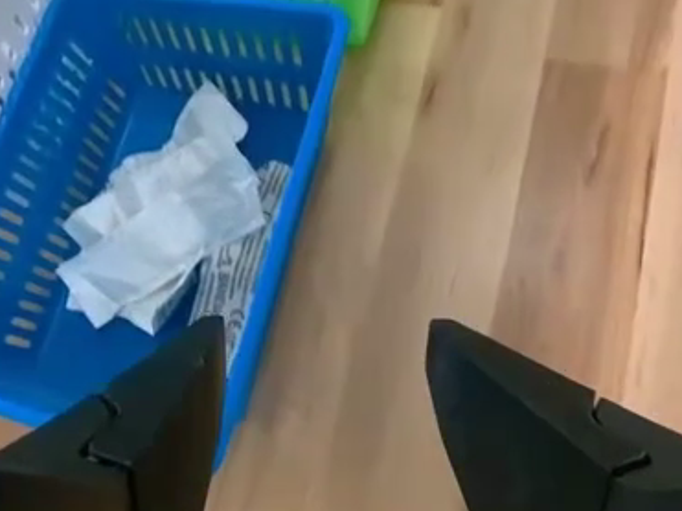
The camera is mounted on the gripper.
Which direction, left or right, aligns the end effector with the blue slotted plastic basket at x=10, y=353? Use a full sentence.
With respect to the fingers, the blue slotted plastic basket is located on the left.
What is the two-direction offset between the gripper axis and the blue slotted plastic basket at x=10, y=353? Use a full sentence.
Move the gripper 110 mm to the left and 57 mm down.
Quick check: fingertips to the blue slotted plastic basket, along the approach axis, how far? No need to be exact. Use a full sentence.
The gripper's remaining advance to be level with the blue slotted plastic basket is 100 mm.
